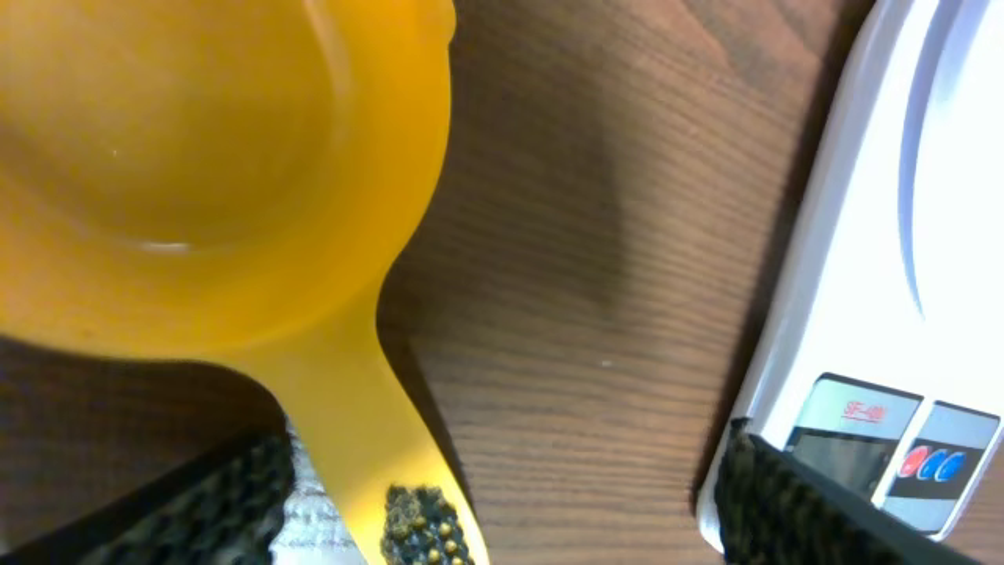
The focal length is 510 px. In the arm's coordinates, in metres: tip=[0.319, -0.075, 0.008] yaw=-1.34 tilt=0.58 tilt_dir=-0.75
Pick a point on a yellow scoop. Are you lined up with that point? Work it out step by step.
Yellow scoop: at (225, 126)
Going straight down, the gripper lands at: (454, 419)
Gap right in the picture ~ -0.042 m
Gap up in the picture ~ 0.060 m
Picture right, in the arm's axes = (cos(yaw), sin(yaw)) = (cos(-1.34), sin(-1.34)) = (0.229, -0.973)
Picture up, in the arm's axes = (-sin(yaw), cos(yaw)) = (0.973, 0.229)
Move = gap right * picture right + gap up * picture up = -0.042 * (0.229, -0.973) + 0.060 * (0.973, 0.229) = (0.049, 0.055) m
Target = tip + move = (0.319, -0.075) + (0.049, 0.055) = (0.368, -0.020) m
Distance to move = sqrt(0.049**2 + 0.055**2) = 0.074 m
Lined up (within 0.02 m)? 0.074 >= 0.02, so no
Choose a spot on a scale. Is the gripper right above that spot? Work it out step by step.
Scale: at (873, 391)
Going straight down, the gripper lands at: (454, 419)
Gap right in the picture ~ 0.129 m
Gap up in the picture ~ -0.008 m (measured parallel to the ground, though from here the point appears above the landing spot)
Picture right, in the arm's axes = (cos(yaw), sin(yaw)) = (cos(-1.34), sin(-1.34)) = (0.229, -0.973)
Picture up, in the arm's axes = (-sin(yaw), cos(yaw)) = (0.973, 0.229)
Move = gap right * picture right + gap up * picture up = 0.129 * (0.229, -0.973) + (-0.008) * (0.973, 0.229) = (0.022, -0.127) m
Target = tip + move = (0.319, -0.075) + (0.022, -0.127) = (0.341, -0.202) m
Distance to move = sqrt(0.022**2 + (-0.127)**2) = 0.129 m
Lined up (within 0.02 m)? 0.129 >= 0.02, so no
